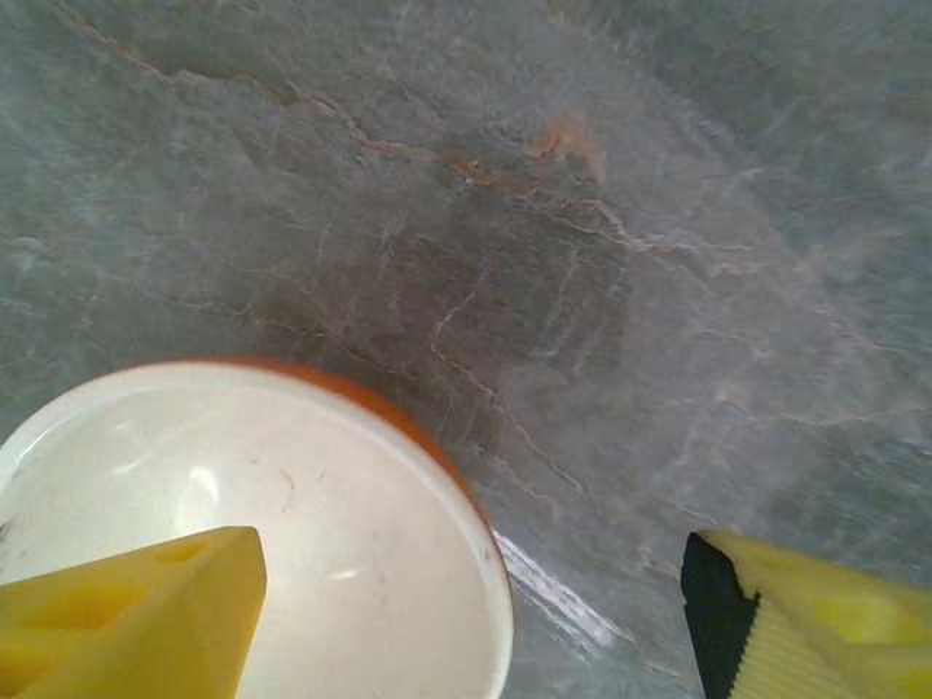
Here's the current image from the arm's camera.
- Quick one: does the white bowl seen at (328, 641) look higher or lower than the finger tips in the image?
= lower
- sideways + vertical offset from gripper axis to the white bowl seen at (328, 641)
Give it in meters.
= left 0.037, then down 0.065
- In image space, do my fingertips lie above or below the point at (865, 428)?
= below
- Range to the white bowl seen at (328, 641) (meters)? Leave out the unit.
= 0.153
